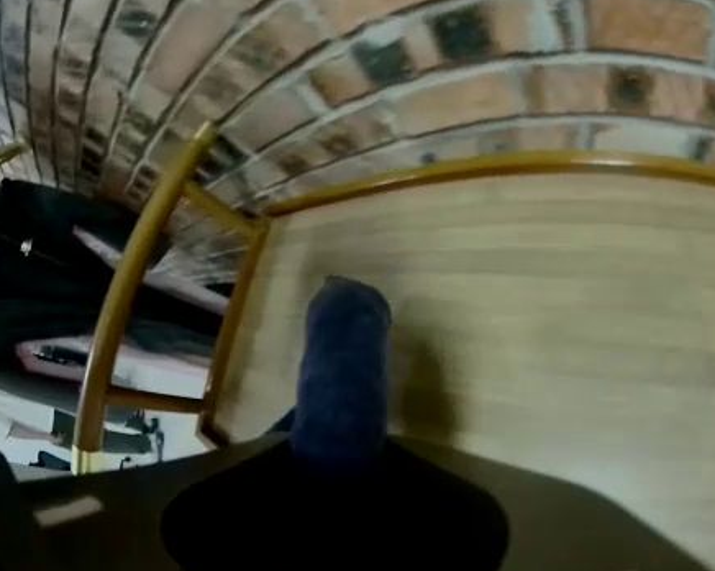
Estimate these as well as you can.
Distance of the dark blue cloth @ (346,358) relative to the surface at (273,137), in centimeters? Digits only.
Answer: 29.9
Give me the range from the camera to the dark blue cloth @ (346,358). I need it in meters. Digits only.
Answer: 0.087
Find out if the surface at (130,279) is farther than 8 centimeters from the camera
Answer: Yes.
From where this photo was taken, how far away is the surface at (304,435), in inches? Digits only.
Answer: 3.0
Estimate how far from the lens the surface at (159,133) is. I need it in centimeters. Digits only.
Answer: 26.8
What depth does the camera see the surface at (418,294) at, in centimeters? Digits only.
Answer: 17.9
